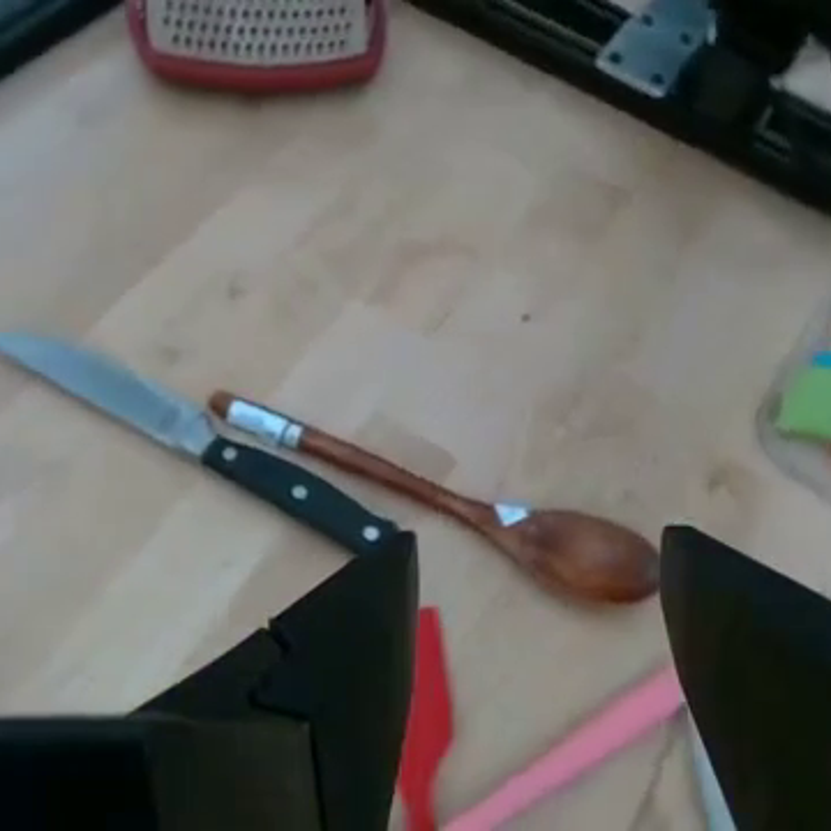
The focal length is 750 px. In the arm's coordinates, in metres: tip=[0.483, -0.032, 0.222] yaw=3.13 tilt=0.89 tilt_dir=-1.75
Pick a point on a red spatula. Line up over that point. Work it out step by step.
Red spatula: at (428, 723)
Going straight down, the gripper lands at: (383, 746)
Error right in the image ≈ 0.017 m
Error up in the image ≈ 0.008 m
Image right, in the arm's axes = (cos(yaw), sin(yaw)) = (cos(3.13), sin(3.13)) = (-1.000, 0.012)
Image up, in the arm's axes = (-sin(yaw), cos(yaw)) = (-0.012, -1.000)
Move = error right × image right + error up × image up = 0.017 × (-1.000, 0.012) + 0.008 × (-0.012, -1.000) = (-0.017, -0.008) m
New position = tip + move = (0.483, -0.032) + (-0.017, -0.008) = (0.466, -0.040) m
Distance to move = √((-0.017)² + (-0.008)²) = 0.019 m
Lined up already (within 0.02 m)? 0.019 < 0.02, so yes
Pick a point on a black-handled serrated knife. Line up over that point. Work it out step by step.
Black-handled serrated knife: at (100, 382)
Going straight down, the gripper lands at: (383, 746)
Error right in the image ≈ -0.140 m
Error up in the image ≈ 0.151 m
Image right, in the arm's axes = (cos(yaw), sin(yaw)) = (cos(3.13), sin(3.13)) = (-1.000, 0.012)
Image up, in the arm's axes = (-sin(yaw), cos(yaw)) = (-0.012, -1.000)
Move = error right × image right + error up × image up = -0.140 × (-1.000, 0.012) + 0.151 × (-0.012, -1.000) = (0.138, -0.153) m
New position = tip + move = (0.483, -0.032) + (0.138, -0.153) = (0.621, -0.185) m
Distance to move = √(0.138² + (-0.153)²) = 0.206 m
Lined up already (within 0.02 m)? 0.206 ≥ 0.02, so no
